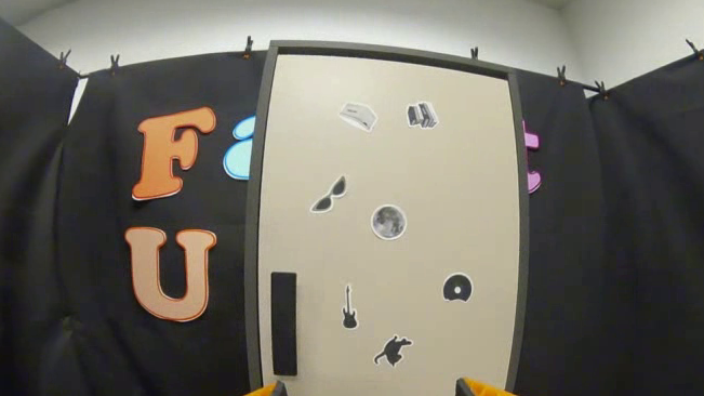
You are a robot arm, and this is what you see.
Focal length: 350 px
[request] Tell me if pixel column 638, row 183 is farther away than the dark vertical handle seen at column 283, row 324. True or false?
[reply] True
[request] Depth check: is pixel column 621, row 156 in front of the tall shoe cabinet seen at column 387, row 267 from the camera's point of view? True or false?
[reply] False
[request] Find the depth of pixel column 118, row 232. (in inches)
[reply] ~37 inches
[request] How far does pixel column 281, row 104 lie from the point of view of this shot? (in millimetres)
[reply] ~446 millimetres
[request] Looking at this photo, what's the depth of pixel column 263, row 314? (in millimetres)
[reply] ~389 millimetres
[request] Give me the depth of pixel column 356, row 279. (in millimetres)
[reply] ~412 millimetres
